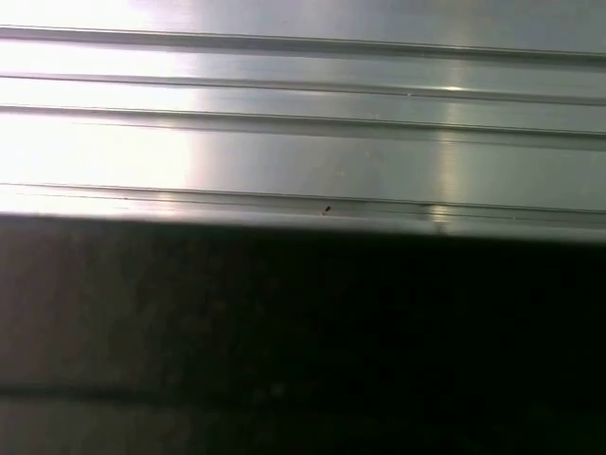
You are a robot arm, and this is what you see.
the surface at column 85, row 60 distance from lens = 18 cm.
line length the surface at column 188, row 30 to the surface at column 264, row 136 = 6 cm.
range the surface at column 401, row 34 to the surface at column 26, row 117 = 19 cm.
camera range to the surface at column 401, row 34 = 18 cm.
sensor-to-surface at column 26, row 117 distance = 19 cm.
